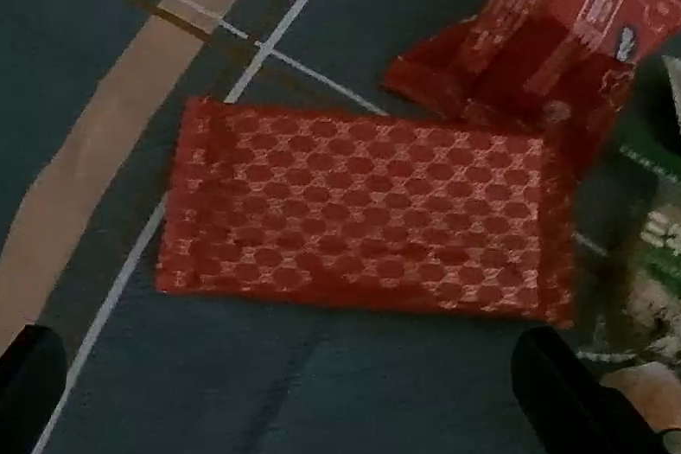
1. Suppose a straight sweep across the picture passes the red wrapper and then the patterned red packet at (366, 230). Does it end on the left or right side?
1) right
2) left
2) left
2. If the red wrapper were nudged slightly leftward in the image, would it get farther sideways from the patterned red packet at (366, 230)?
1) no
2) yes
1) no
